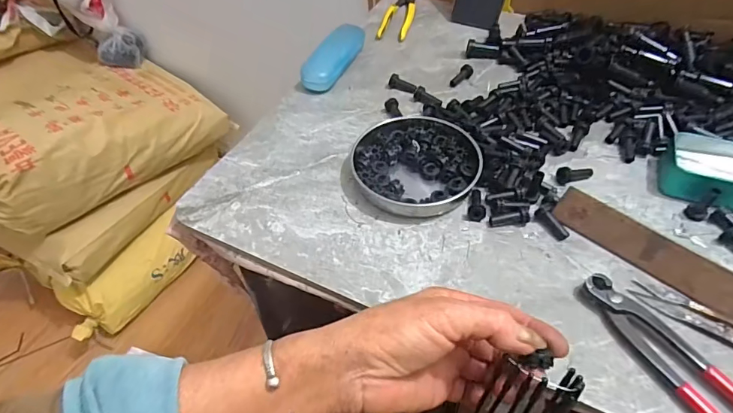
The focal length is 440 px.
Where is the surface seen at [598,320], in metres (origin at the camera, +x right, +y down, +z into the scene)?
(0.199, 0.098, 0.388)

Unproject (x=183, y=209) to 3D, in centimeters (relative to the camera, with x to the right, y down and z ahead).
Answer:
(-20.4, 0.3, 47.9)

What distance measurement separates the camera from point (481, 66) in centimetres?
66.9

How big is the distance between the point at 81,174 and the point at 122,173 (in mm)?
97

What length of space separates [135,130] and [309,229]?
0.849 meters

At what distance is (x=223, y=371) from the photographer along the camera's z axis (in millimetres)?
246

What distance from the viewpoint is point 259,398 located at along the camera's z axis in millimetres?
237

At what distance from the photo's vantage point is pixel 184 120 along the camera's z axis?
116.7 cm

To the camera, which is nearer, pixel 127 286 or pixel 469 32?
pixel 469 32

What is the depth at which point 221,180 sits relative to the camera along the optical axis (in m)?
0.511

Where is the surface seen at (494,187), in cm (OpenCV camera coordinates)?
(13.7, -2.0, 48.3)

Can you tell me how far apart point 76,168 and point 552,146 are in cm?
99.0

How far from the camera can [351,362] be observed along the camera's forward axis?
23.8cm

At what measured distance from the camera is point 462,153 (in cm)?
50.7

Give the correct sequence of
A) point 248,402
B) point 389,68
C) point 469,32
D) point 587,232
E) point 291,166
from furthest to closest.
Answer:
point 469,32
point 389,68
point 291,166
point 587,232
point 248,402

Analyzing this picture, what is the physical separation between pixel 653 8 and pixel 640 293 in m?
0.663

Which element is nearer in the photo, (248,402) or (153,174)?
(248,402)

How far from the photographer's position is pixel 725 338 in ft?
1.235

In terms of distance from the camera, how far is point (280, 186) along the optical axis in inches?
19.69

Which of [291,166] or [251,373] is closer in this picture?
[251,373]

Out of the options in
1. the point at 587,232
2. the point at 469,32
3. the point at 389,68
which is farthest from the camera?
the point at 469,32

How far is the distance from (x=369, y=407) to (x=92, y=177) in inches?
40.19
